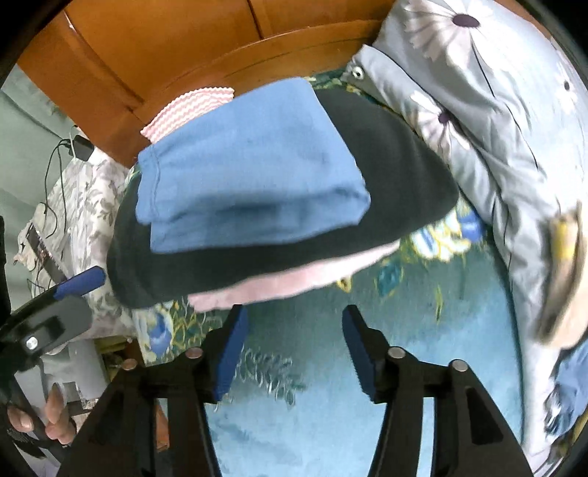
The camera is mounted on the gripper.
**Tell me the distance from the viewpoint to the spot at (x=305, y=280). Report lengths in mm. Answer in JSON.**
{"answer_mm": 276}

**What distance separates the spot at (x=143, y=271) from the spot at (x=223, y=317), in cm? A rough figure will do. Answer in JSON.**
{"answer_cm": 14}

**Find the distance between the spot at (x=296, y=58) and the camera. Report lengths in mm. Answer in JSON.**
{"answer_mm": 329}

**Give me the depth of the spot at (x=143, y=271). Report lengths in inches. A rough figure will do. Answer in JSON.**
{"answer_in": 8}

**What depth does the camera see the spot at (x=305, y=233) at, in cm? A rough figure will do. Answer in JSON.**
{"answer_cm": 20}

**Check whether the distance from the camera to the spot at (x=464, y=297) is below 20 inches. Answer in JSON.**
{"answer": true}

